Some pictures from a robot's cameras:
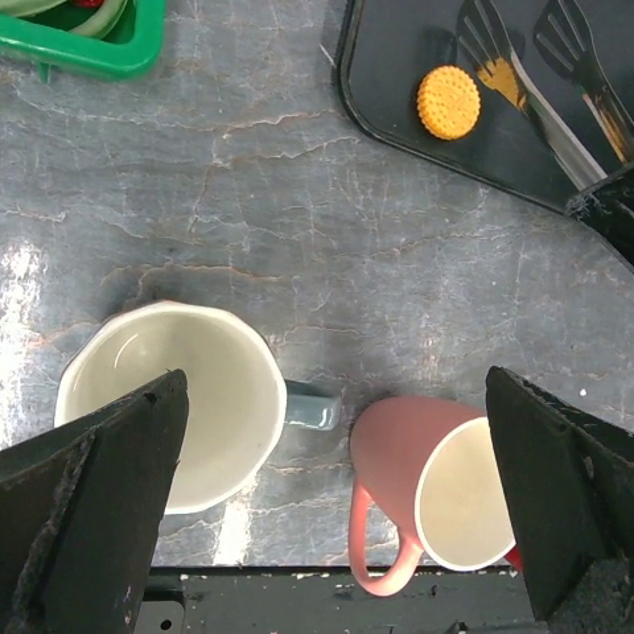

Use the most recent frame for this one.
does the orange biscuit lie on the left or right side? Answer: right
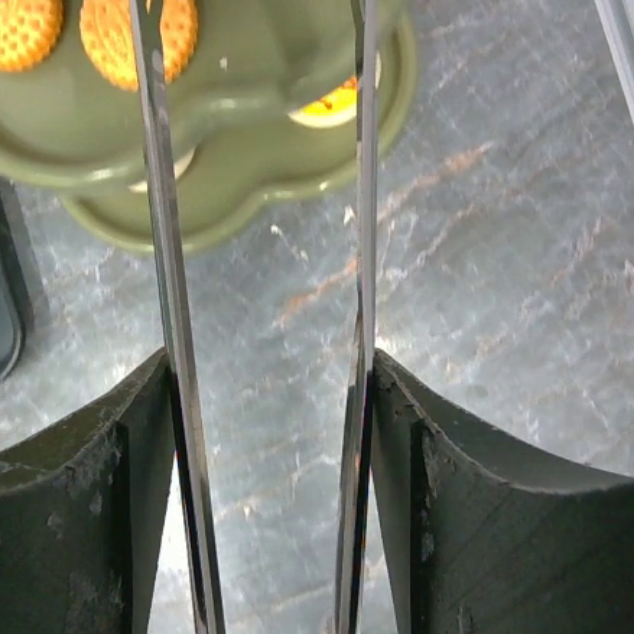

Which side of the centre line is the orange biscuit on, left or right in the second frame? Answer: left
